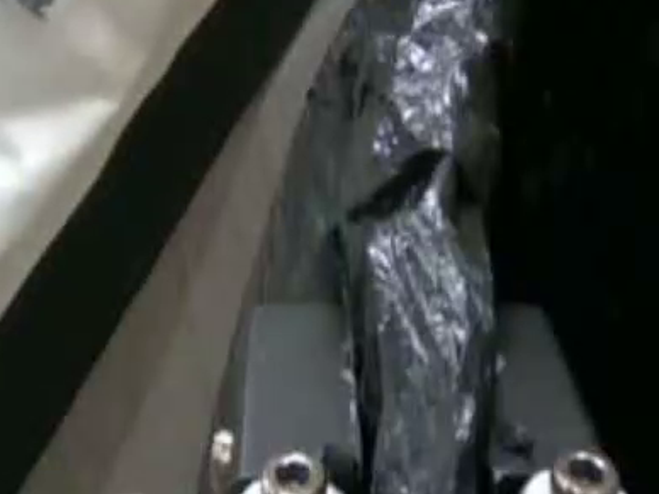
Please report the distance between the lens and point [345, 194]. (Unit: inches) The depth is 4.8 inches.
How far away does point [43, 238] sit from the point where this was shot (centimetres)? Somewhere near 36.3 centimetres.
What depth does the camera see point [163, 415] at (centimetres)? Looks like 52.6 centimetres.
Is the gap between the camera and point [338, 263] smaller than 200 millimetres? Yes
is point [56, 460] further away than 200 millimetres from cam Yes
